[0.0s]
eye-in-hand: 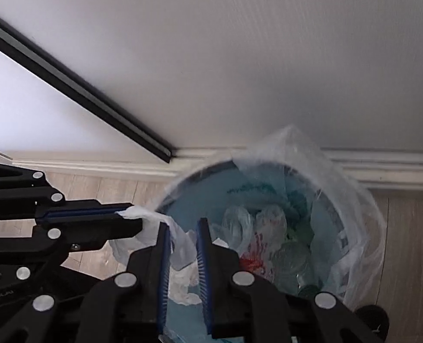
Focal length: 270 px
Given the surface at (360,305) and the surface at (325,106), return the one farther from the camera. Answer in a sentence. The surface at (360,305) is further away.
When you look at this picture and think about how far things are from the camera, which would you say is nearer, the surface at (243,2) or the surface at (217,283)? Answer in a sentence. That would be the surface at (217,283).
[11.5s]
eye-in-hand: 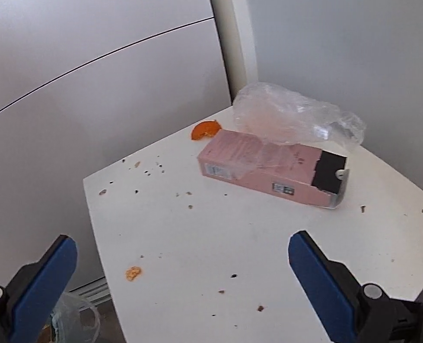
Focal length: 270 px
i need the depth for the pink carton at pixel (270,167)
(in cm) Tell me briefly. Estimated at 28 centimetres.
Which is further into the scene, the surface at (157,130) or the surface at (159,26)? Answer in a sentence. The surface at (157,130) is deeper.
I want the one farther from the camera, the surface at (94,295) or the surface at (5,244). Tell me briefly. Farther: the surface at (94,295)
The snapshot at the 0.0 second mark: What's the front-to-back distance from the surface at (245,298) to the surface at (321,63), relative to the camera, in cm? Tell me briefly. 18 centimetres farther.
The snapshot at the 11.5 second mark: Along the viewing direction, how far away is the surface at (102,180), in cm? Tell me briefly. Looks like 34 centimetres.
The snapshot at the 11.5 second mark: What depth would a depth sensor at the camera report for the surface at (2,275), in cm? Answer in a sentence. It's 48 centimetres away.
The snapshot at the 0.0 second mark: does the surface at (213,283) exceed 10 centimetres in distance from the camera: No
